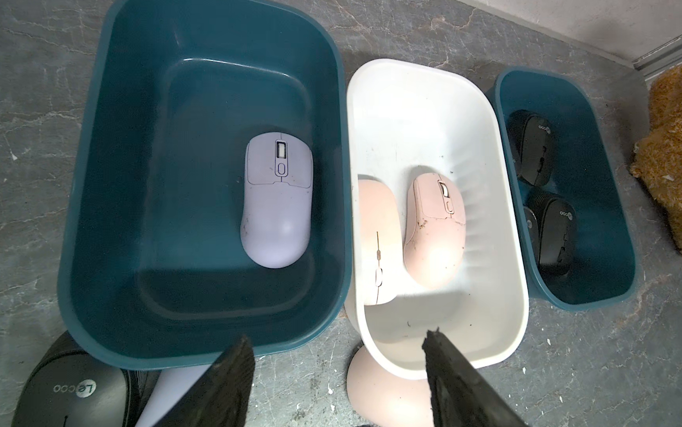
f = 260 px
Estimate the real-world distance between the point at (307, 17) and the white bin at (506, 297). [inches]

11.4

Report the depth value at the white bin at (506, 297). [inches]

9.6

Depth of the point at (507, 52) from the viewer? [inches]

15.5

